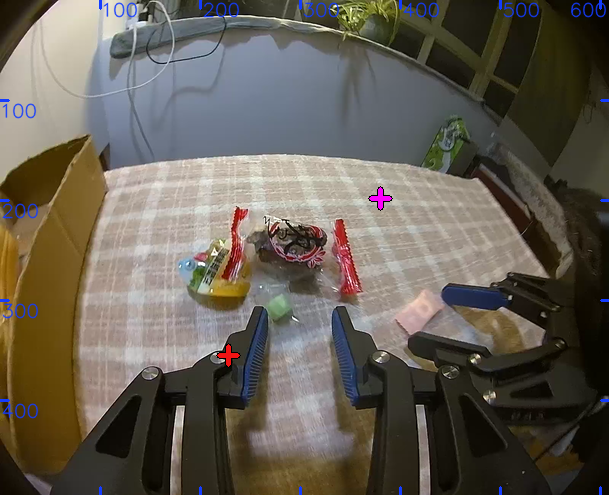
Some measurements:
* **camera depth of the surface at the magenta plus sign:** 23.9 centimetres
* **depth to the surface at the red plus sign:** 7.7 centimetres
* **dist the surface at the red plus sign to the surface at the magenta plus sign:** 22.0 centimetres
